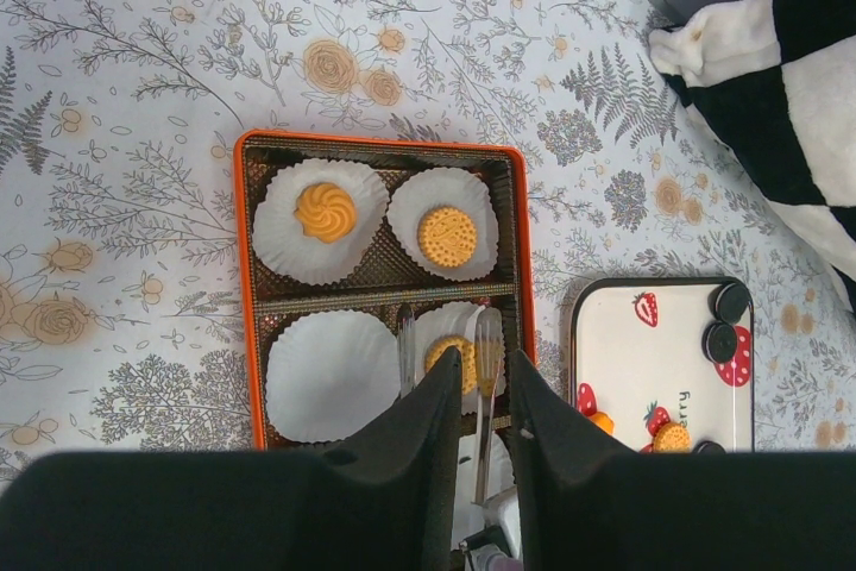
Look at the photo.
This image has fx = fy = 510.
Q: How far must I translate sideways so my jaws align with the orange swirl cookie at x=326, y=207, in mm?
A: 115 to the left
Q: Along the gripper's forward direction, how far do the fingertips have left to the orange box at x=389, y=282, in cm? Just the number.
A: 17.4
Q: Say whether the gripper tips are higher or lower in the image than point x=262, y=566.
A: higher
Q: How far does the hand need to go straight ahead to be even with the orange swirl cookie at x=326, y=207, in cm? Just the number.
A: 18.9
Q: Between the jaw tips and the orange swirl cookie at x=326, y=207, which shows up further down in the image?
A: the jaw tips
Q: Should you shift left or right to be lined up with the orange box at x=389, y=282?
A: left
